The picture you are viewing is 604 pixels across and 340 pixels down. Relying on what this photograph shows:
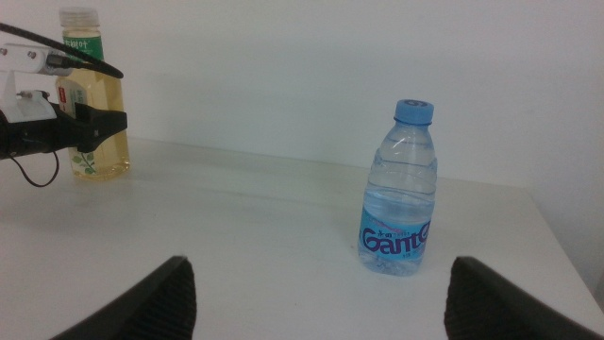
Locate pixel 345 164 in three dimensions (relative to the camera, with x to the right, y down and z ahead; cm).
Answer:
(6.8, -0.7, 66.4)

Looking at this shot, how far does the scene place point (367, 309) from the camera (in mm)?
371

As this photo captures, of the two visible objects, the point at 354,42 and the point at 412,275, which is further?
the point at 354,42

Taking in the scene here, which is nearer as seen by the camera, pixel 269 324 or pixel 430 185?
pixel 269 324

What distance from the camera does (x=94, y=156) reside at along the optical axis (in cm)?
54.0

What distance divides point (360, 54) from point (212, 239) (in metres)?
0.322

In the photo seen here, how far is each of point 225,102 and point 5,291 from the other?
38.6 centimetres

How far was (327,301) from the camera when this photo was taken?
1.236ft

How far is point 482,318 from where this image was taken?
0.098 m

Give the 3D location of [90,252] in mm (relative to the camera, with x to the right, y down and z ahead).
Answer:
(-207, 81, 419)

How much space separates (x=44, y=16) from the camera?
0.663 m

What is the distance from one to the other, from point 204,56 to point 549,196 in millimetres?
545

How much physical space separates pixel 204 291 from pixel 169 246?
0.082 metres

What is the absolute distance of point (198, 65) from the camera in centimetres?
64.3

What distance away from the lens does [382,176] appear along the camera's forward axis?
1.236ft

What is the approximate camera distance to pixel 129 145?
67.7 cm

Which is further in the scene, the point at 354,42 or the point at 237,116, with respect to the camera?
the point at 237,116
